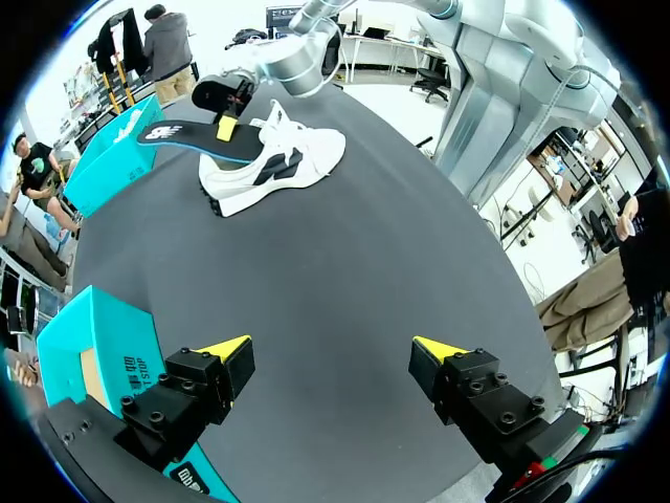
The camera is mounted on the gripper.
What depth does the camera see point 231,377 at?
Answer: approximately 7.7 cm
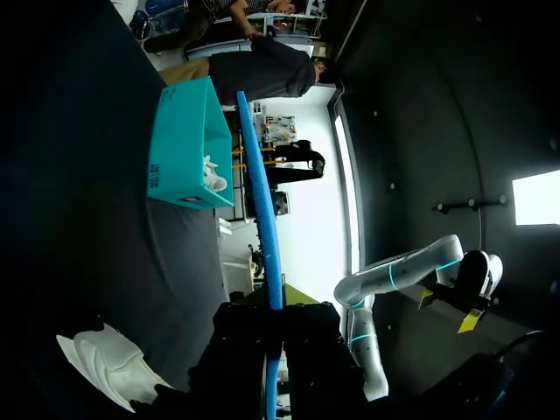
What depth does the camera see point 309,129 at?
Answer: approximately 339.9 cm
